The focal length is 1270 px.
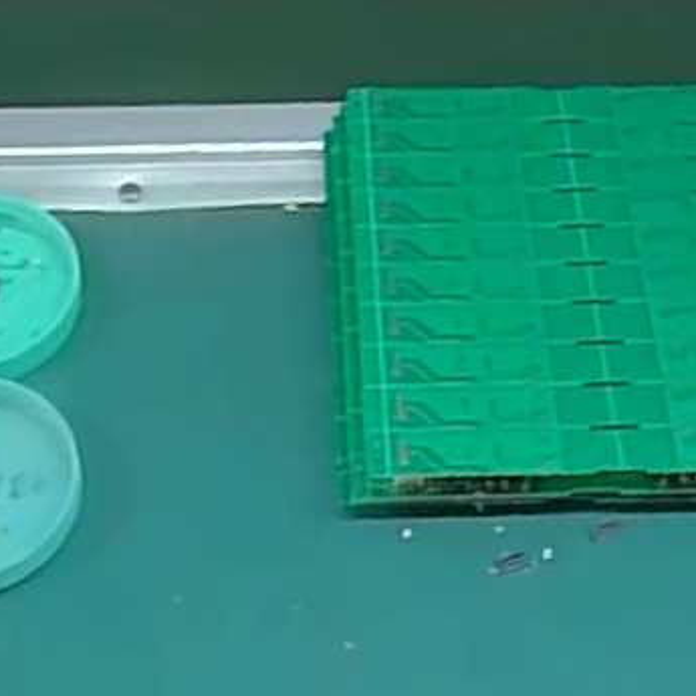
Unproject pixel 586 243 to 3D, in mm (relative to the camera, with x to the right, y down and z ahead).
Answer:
(71, -31, 388)

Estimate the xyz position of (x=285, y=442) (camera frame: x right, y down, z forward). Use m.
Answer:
(-0.019, 0.028, 0.380)

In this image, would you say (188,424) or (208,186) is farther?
(208,186)

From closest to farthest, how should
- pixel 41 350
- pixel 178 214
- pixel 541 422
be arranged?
pixel 541 422, pixel 41 350, pixel 178 214

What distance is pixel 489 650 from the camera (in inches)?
13.53

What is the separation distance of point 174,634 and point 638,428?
0.460 ft

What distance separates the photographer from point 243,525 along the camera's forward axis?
36.3 cm

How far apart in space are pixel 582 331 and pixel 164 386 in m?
0.126

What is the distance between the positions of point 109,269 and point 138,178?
0.134ft

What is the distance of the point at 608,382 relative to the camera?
361mm

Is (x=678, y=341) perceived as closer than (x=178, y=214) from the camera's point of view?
Yes

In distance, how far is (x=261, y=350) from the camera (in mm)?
400

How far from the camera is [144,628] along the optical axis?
0.345 m

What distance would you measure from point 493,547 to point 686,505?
2.25 inches

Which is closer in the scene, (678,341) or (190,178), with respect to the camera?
(678,341)

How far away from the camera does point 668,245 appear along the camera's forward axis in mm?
388

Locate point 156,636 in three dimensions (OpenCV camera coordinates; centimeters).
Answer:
(-5.3, 7.9, 34.4)

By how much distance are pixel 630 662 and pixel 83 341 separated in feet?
0.618

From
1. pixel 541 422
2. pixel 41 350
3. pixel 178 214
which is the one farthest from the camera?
pixel 178 214

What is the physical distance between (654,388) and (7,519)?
18.7cm

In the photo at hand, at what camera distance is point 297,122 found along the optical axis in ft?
1.564

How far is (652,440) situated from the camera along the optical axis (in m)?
0.351

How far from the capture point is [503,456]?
345mm
